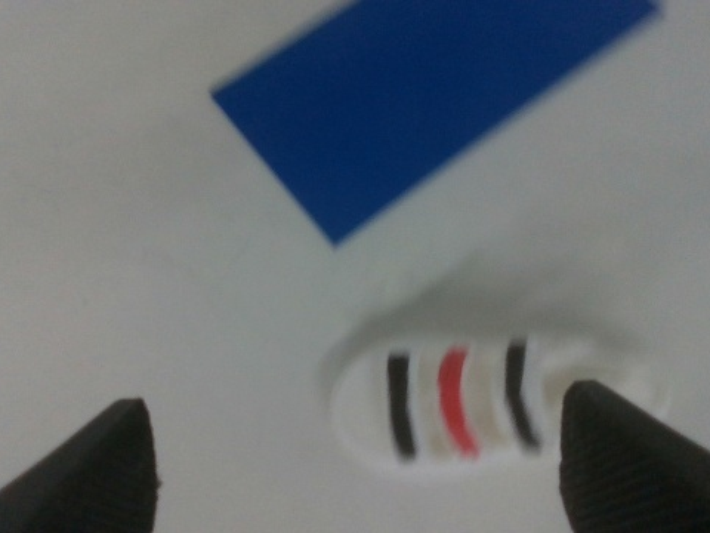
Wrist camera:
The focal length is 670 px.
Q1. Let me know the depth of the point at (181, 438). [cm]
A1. around 28.9 cm

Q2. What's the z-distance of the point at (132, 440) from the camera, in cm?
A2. around 10.5 cm

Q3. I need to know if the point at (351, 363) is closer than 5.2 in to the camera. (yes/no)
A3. no

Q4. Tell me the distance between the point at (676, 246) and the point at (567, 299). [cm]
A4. around 5.6 cm

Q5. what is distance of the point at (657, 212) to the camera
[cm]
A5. around 31.1 cm

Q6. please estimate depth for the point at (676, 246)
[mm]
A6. around 306 mm

